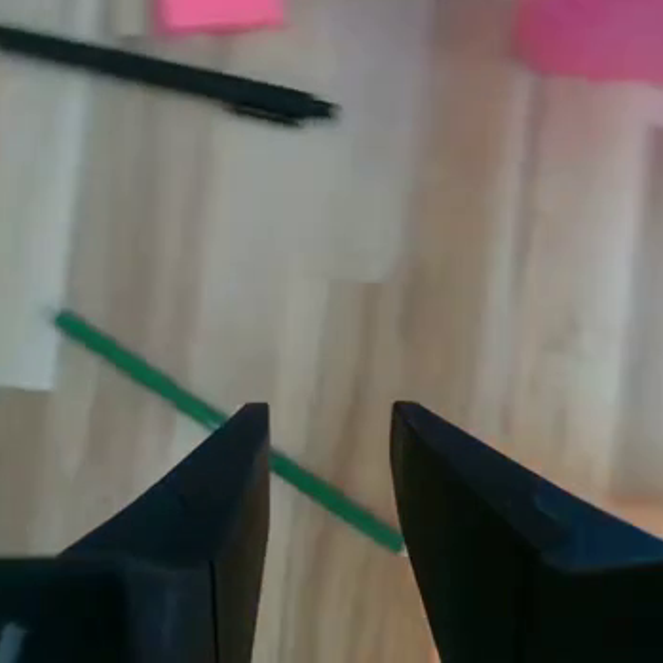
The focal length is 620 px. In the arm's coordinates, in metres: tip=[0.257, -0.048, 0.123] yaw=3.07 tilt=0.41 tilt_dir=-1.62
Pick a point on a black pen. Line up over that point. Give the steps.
Black pen: at (287, 105)
Spot straight below the gripper: (308, 386)
Error right in the picture ≈ -0.008 m
Error up in the picture ≈ 0.111 m
Picture right, in the arm's axes = (cos(yaw), sin(yaw)) = (cos(3.07), sin(3.07)) = (-0.997, 0.072)
Picture up, in the arm's axes = (-sin(yaw), cos(yaw)) = (-0.072, -0.997)
Move = error right * picture right + error up * picture up = -0.008 * (-0.997, 0.072) + 0.111 * (-0.072, -0.997) = (0.000, -0.111) m
New position = tip + move = (0.257, -0.048) + (0.000, -0.111) = (0.257, -0.159) m
Length of the move = sqrt(0.000^2 + (-0.111)^2) = 0.111 m
Lined up to begin with (within 0.02 m)? 0.111 >= 0.02, so no
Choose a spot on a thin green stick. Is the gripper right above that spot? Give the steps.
Thin green stick: at (75, 327)
Spot straight below the gripper: (308, 386)
Error right in the picture ≈ -0.092 m
Error up in the picture ≈ 0.023 m
Picture right, in the arm's axes = (cos(yaw), sin(yaw)) = (cos(3.07), sin(3.07)) = (-0.997, 0.072)
Picture up, in the arm's axes = (-sin(yaw), cos(yaw)) = (-0.072, -0.997)
Move = error right * picture right + error up * picture up = -0.092 * (-0.997, 0.072) + 0.023 * (-0.072, -0.997) = (0.090, -0.030) m
New position = tip + move = (0.257, -0.048) + (0.090, -0.030) = (0.347, -0.078) m
Length of the move = sqrt(0.090^2 + (-0.030)^2) = 0.095 m
Lined up (within 0.02 m)? 0.095 >= 0.02, so no
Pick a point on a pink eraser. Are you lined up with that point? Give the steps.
Pink eraser: at (223, 14)
Spot straight below the gripper: (308, 386)
Error right in the picture ≈ -0.034 m
Error up in the picture ≈ 0.147 m
Picture right, in the arm's axes = (cos(yaw), sin(yaw)) = (cos(3.07), sin(3.07)) = (-0.997, 0.072)
Picture up, in the arm's axes = (-sin(yaw), cos(yaw)) = (-0.072, -0.997)
Move = error right * picture right + error up * picture up = -0.034 * (-0.997, 0.072) + 0.147 * (-0.072, -0.997) = (0.023, -0.149) m
New position = tip + move = (0.257, -0.048) + (0.023, -0.149) = (0.280, -0.197) m
Length of the move = sqrt(0.023^2 + (-0.149)^2) = 0.151 m
Lined up (within 0.02 m)? 0.151 >= 0.02, so no
